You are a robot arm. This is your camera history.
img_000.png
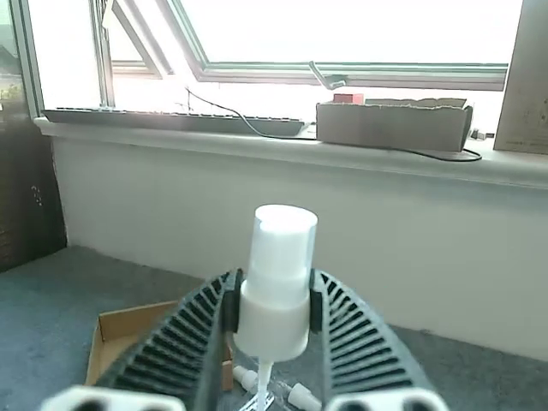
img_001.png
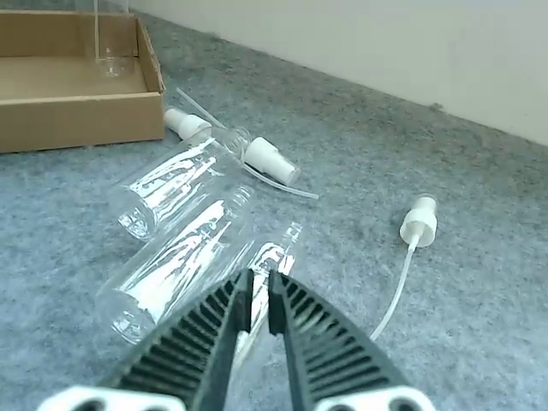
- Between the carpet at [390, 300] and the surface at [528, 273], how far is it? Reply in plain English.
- I'd say 11.2 cm.
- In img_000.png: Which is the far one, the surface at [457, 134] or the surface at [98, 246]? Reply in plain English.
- Looks like the surface at [98, 246].
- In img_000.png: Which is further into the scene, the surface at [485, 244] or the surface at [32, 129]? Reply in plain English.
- I think the surface at [32, 129].
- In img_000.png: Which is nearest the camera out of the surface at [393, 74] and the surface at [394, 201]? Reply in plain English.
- The surface at [394, 201] is nearer.
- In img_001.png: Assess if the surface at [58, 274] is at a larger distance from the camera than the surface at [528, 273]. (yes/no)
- No.
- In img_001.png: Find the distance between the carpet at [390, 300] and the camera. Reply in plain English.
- It's roughly 23.6 cm from the lens.
